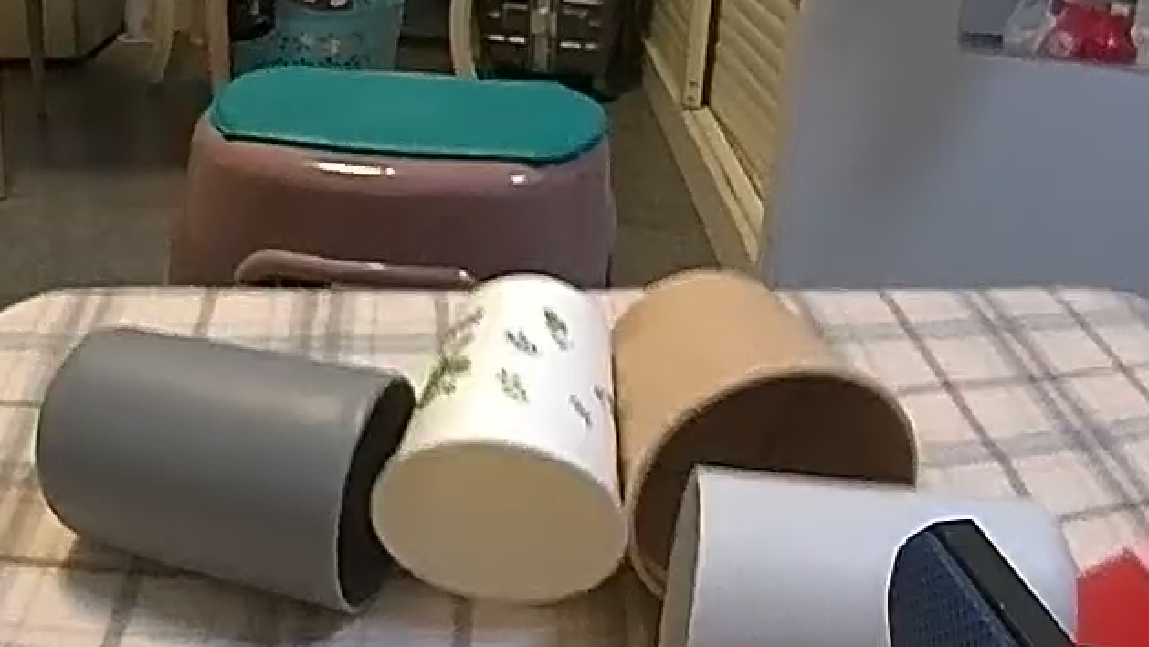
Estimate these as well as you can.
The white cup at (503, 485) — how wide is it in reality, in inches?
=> around 2.3 inches
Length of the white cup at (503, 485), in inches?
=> around 3.9 inches
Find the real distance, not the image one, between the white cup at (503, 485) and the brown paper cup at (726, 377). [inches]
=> around 2.6 inches
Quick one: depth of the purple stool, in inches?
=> around 31.4 inches
